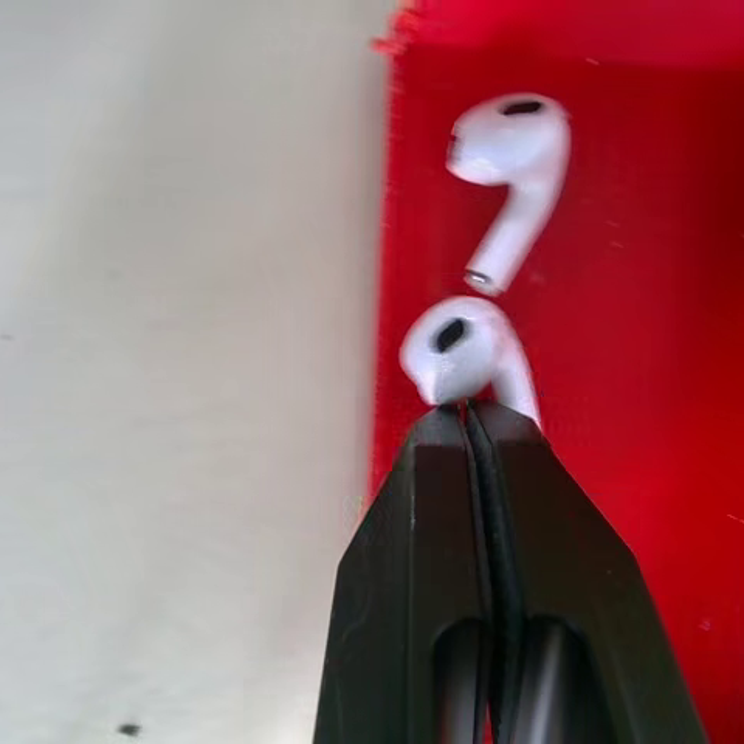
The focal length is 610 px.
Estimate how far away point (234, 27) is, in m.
0.113
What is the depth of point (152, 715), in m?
0.115
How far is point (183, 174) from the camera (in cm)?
11.3
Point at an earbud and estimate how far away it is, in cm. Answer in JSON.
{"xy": [512, 138], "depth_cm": 10.2}
